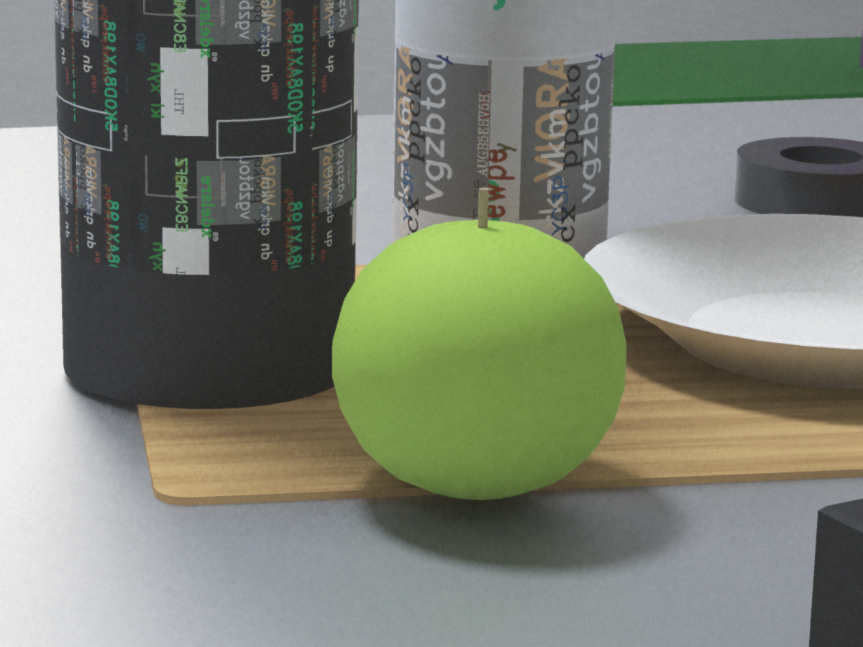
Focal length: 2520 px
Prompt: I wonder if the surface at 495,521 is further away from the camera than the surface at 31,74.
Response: no

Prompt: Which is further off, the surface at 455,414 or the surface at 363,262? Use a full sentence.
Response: Of the surface at 455,414 and the surface at 363,262, the one with the larger depth is the surface at 363,262.

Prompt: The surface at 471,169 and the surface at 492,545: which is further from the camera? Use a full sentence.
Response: In this photo, of the surface at 471,169 and the surface at 492,545, the more distant one is the surface at 471,169.

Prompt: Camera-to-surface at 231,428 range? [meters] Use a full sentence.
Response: The surface at 231,428 is at a depth of 0.706 m.

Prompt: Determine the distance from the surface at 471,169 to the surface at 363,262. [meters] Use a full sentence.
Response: The Euclidean distance from the surface at 471,169 to the surface at 363,262 measures 0.076 m.

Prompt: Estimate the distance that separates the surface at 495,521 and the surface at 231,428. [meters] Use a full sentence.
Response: In the real scene, the surface at 495,521 and the surface at 231,428 are separated by 0.096 m, point to point.

